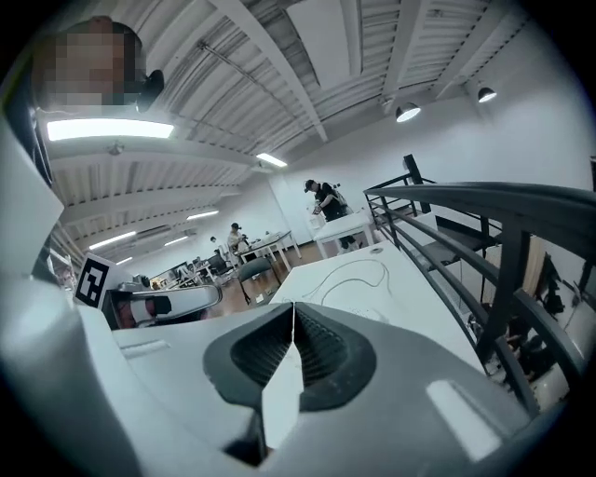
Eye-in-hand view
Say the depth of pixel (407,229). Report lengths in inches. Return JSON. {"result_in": 83.1}
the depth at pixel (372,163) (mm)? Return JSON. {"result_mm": 2967}
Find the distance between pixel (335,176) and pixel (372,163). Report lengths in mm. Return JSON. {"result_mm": 993}
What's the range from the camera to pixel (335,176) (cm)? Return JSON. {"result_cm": 343.9}
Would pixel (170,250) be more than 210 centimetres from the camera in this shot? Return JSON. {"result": true}
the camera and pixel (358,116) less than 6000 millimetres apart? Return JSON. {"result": true}
